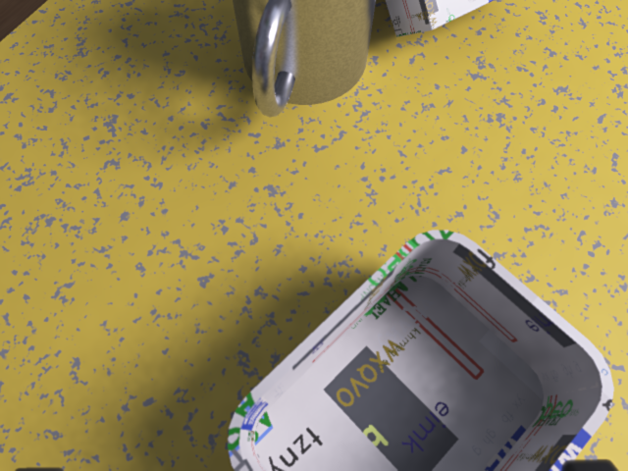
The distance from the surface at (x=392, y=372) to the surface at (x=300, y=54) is 15.9 centimeters.
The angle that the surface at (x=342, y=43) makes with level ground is 90 degrees.
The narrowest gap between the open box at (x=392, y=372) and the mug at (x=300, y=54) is 9.1 centimeters.
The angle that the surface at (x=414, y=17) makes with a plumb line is 0 degrees.
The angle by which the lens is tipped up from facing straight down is 22 degrees.
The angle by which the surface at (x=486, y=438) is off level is 0 degrees.
